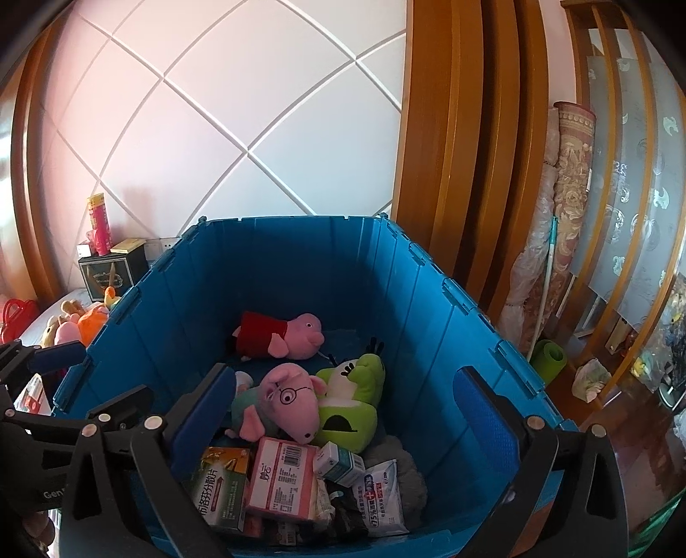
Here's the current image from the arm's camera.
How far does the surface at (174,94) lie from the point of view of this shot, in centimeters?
50.5
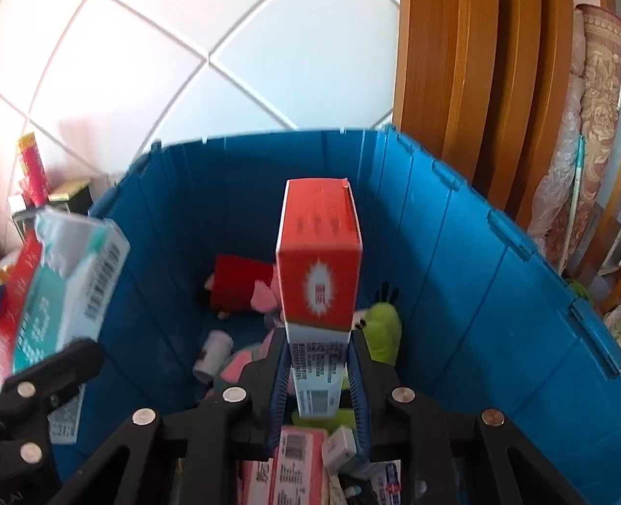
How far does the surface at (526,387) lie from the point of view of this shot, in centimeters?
17.5
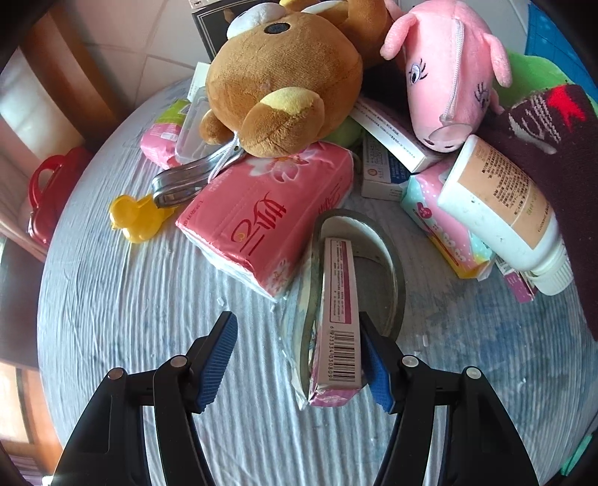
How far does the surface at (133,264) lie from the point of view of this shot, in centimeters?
20.3
